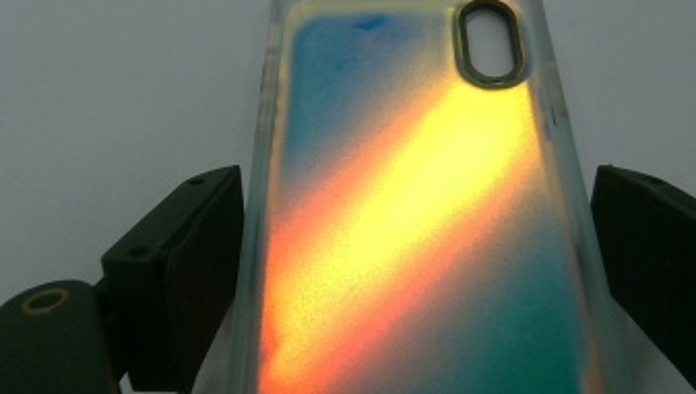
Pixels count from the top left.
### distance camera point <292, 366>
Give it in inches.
The depth is 3.2 inches.

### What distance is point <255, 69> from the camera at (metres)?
I'd estimate 0.120 metres.

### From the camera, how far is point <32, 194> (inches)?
I'd estimate 4.5 inches.

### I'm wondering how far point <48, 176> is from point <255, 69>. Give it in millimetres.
Estimated: 58 millimetres.

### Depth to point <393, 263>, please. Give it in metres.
The depth is 0.087 metres.

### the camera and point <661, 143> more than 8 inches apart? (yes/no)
no

